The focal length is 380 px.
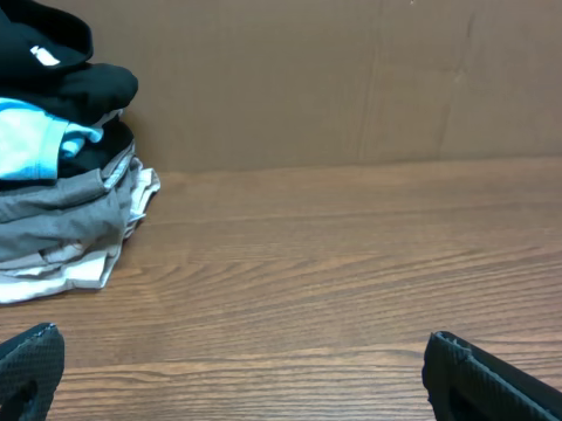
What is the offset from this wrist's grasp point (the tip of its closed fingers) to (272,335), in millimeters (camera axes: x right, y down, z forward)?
(2, 72, 228)

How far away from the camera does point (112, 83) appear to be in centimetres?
40.5

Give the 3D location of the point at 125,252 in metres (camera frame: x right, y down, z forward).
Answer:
(-0.176, 0.047, 0.416)

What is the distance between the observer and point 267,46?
1.746ft

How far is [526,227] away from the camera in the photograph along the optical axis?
0.494m

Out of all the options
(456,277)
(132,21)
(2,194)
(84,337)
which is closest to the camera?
(84,337)

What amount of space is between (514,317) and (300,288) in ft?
0.626

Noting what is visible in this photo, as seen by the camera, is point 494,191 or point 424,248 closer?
point 424,248

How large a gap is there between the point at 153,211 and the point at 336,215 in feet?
0.794

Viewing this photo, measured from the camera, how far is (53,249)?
0.358m

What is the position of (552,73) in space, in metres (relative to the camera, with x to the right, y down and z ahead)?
(0.427, -0.218, 0.639)

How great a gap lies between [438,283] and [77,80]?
0.425 m

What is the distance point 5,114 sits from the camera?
0.344m

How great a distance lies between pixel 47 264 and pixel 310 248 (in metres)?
0.275

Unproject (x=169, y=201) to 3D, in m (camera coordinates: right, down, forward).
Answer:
(-0.157, -0.012, 0.523)

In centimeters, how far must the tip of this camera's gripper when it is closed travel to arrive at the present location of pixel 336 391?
21.5

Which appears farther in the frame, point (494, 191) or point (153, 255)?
point (494, 191)

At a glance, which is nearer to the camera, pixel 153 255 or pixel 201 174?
pixel 153 255

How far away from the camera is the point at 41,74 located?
0.362 m

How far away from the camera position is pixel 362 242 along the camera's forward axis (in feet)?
1.482

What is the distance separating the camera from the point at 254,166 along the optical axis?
62.5 cm

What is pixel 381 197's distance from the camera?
55.2 centimetres

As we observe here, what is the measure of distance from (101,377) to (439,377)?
26.9 centimetres

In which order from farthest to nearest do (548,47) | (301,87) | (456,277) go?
(548,47) → (301,87) → (456,277)

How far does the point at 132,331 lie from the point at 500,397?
12.02 inches

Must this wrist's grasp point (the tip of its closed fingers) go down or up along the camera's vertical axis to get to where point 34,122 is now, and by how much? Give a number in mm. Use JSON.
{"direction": "up", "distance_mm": 121}

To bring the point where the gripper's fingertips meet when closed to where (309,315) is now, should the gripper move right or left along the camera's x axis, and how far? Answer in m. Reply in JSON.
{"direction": "right", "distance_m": 0.035}
